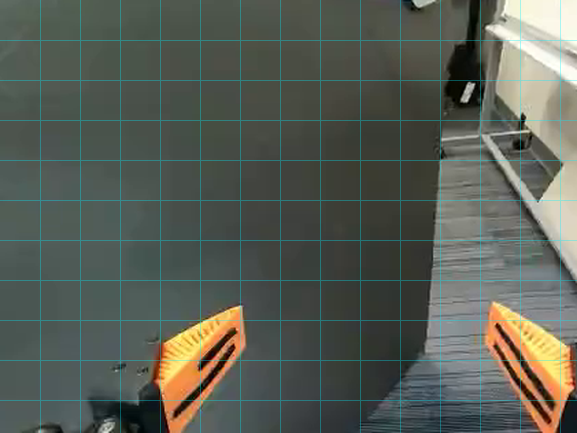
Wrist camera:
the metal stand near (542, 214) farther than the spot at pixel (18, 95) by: 939 mm
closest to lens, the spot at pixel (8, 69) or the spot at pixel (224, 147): the spot at pixel (8, 69)
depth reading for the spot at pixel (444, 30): 513 mm
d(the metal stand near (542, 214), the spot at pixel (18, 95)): 1568 mm
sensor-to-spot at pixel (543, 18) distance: 1043 mm
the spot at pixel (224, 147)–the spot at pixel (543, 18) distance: 1338 mm
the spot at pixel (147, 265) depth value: 370 mm
